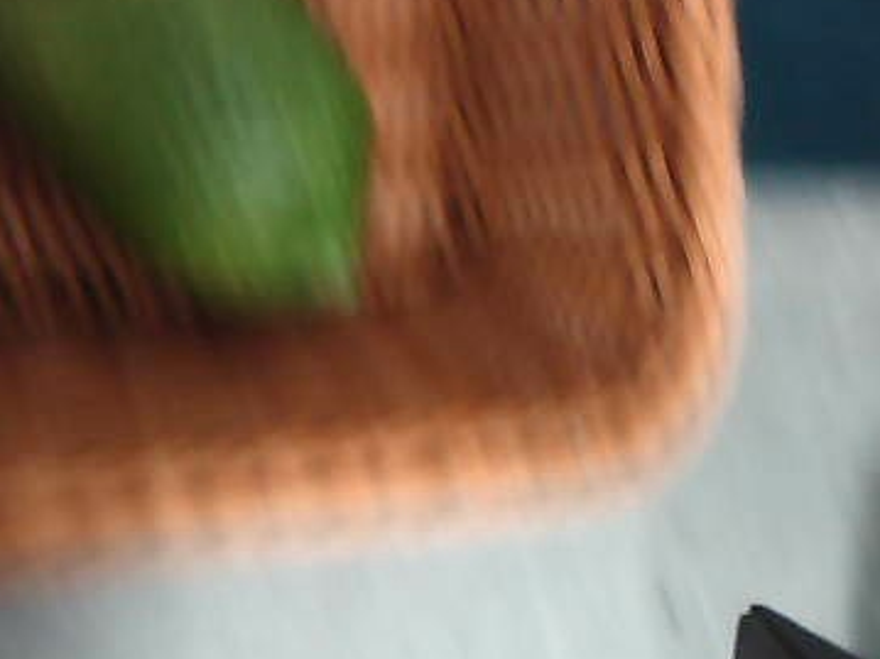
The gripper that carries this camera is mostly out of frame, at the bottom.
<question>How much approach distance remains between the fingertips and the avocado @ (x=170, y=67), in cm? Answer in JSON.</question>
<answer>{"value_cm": 7.6}</answer>
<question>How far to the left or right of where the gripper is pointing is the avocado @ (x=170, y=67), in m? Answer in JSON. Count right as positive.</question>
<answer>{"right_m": -0.026}</answer>
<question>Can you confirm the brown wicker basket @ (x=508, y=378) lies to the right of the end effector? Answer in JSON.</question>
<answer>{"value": true}</answer>
